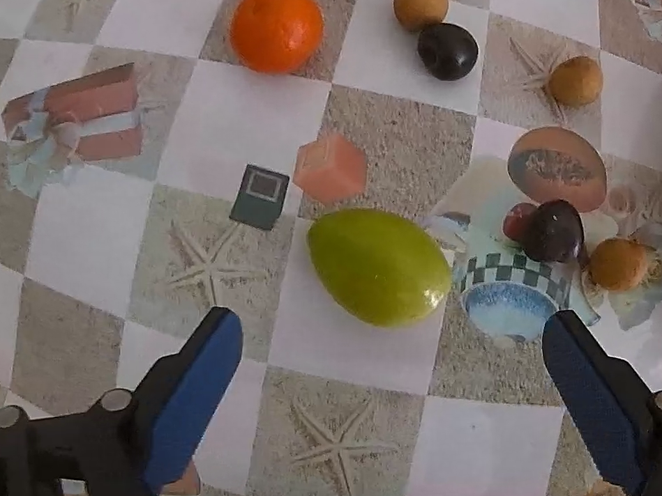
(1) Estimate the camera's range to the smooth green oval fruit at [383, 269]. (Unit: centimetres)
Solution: 14.2 centimeters
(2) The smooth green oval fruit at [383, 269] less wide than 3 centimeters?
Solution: no
